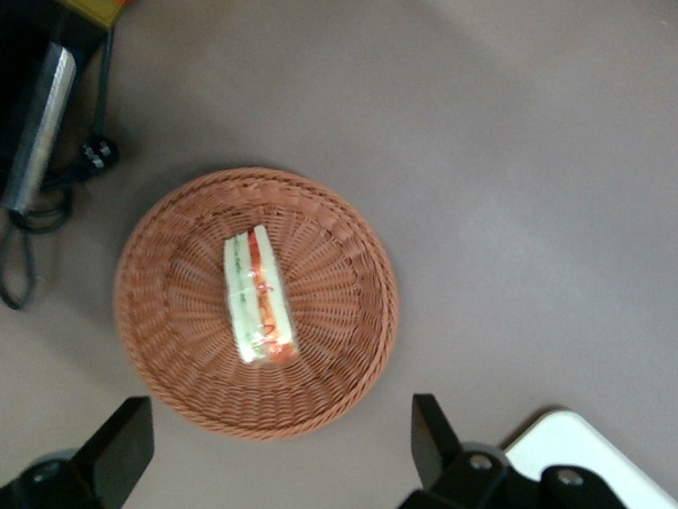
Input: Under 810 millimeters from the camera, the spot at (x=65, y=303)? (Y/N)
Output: Y
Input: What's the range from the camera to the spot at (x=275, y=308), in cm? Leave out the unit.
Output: 41.3
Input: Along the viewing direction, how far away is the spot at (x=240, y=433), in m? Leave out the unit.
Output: 0.489
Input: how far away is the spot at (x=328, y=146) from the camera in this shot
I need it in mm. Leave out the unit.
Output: 486
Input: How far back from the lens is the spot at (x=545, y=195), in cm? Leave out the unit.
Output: 49.2
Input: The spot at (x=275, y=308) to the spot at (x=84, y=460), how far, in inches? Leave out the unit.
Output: 11.9
